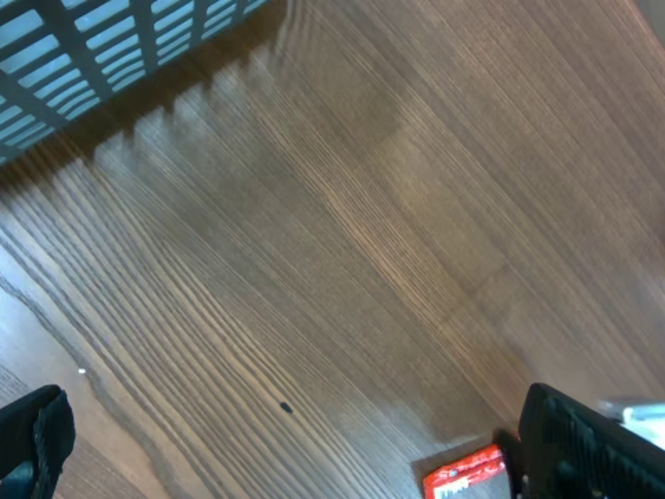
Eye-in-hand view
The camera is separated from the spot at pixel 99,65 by 23.7 centimeters.
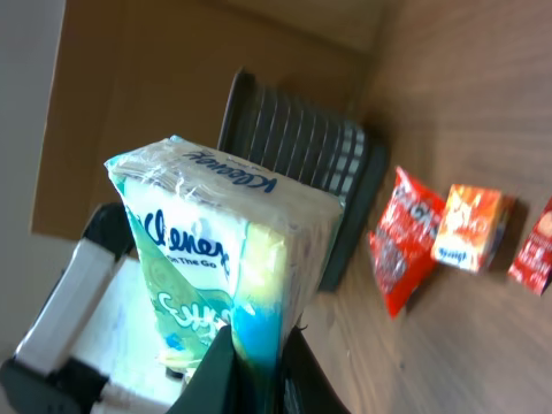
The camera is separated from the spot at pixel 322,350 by 72.1 centimeters.
